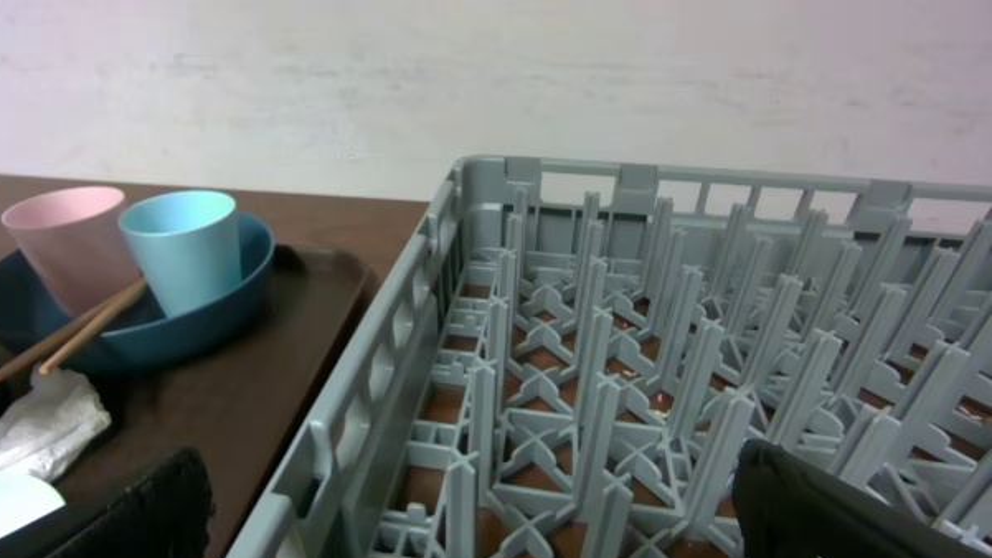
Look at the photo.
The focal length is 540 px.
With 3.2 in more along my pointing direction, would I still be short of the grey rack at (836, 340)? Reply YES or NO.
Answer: YES.
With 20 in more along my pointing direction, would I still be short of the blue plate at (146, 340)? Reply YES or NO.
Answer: NO.
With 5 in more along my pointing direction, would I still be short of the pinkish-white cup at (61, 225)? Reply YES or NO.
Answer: YES.
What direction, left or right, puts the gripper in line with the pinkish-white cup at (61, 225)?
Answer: Left, as far as I can tell.
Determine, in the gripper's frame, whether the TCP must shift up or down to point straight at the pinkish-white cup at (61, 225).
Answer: It's down.
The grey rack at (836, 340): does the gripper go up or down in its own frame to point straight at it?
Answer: The gripper should go down.
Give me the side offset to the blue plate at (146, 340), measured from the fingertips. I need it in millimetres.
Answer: 199 mm left, more or less.
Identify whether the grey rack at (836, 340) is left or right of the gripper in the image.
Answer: Pretty sure it's right.
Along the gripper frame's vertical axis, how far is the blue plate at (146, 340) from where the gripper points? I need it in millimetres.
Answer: It's 95 mm down.
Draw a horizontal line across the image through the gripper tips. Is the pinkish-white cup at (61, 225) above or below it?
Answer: The pinkish-white cup at (61, 225) appears above the gripper tips in the image.
